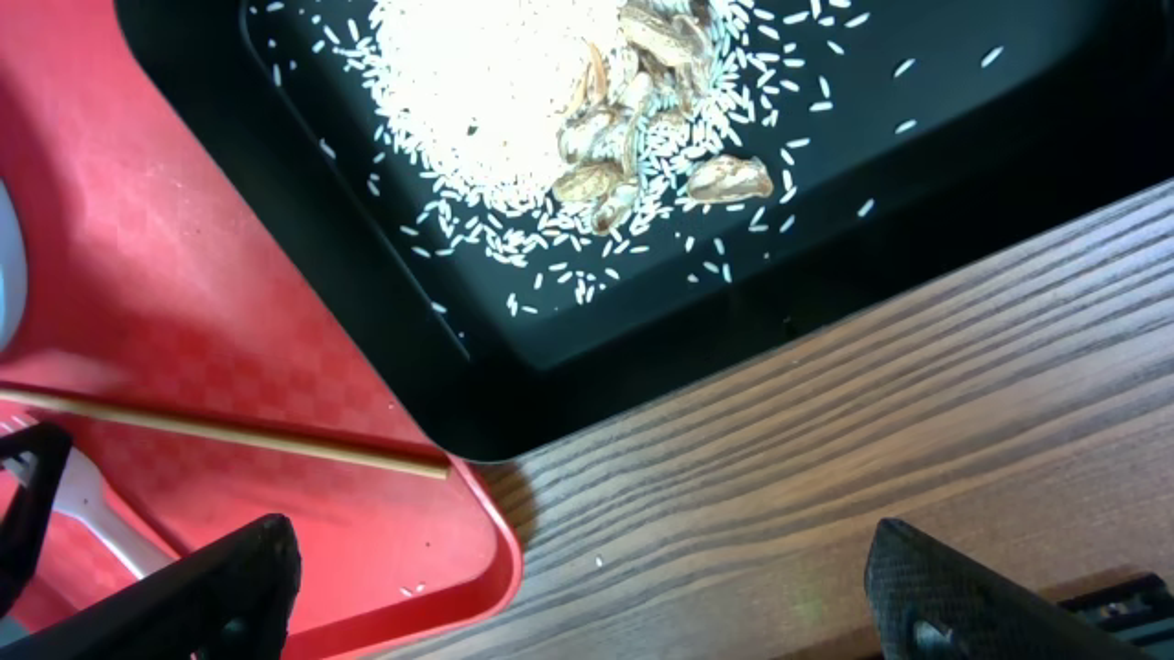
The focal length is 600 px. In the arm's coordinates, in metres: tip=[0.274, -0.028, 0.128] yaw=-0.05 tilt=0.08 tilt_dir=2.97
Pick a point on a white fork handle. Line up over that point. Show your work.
White fork handle: at (140, 556)
Going straight down, the gripper lands at: (614, 273)
Offset right in the image ~ -0.251 m
Offset up in the image ~ -0.170 m
Image right, in the arm's axes = (cos(yaw), sin(yaw)) = (cos(-0.05), sin(-0.05)) = (0.999, -0.050)
Image up, in the arm's axes = (-sin(yaw), cos(yaw)) = (0.050, 0.999)
Move = offset right * image right + offset up * image up = -0.251 * (0.999, -0.050) + (-0.170) * (0.050, 0.999) = (-0.259, -0.157) m
New position = tip + move = (0.274, -0.028) + (-0.259, -0.157) = (0.015, -0.185) m
Length of the move = sqrt((-0.259)**2 + (-0.157)**2) = 0.303 m
Lined up already (within 0.02 m)? 0.303 >= 0.02, so no
